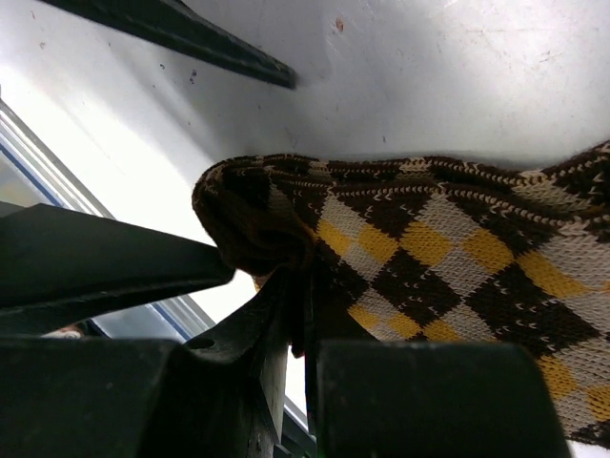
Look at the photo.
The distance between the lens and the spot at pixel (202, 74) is five inches.
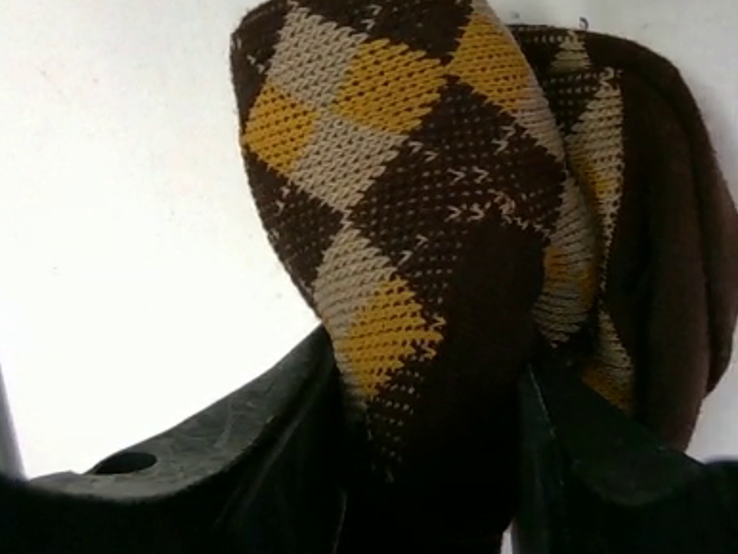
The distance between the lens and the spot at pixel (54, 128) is eight inches.
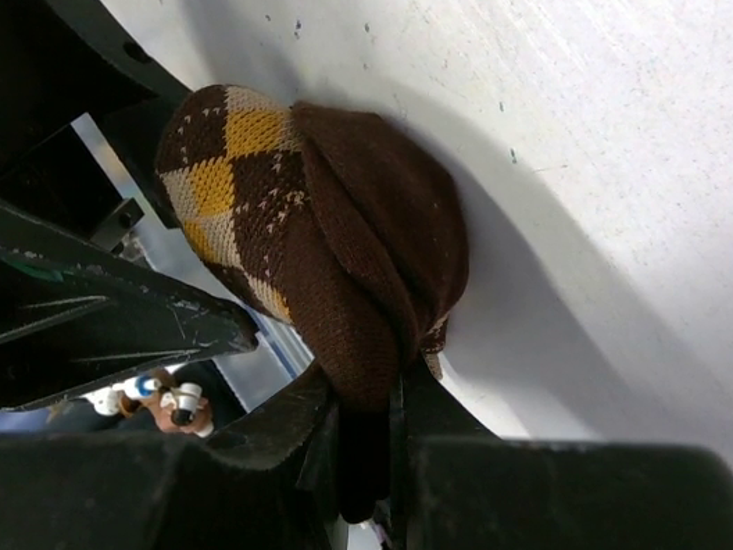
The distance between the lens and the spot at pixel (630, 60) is three inches.
